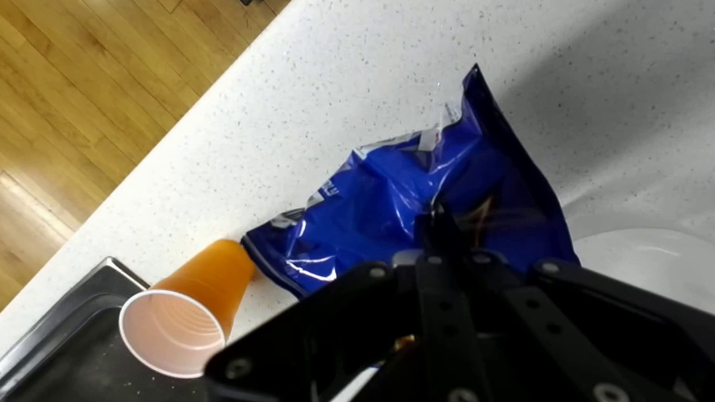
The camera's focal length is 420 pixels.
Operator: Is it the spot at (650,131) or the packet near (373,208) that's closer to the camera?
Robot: the packet near (373,208)
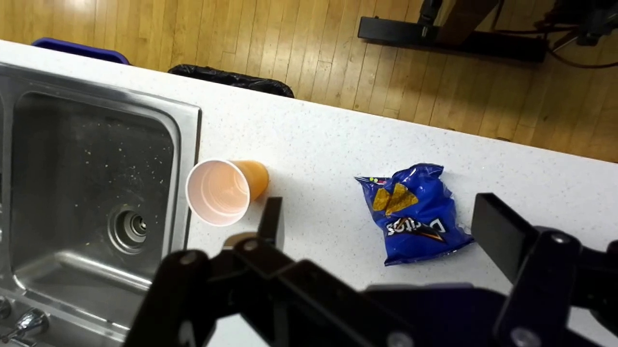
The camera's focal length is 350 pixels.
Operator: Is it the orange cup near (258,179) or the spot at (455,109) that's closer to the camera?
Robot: the orange cup near (258,179)
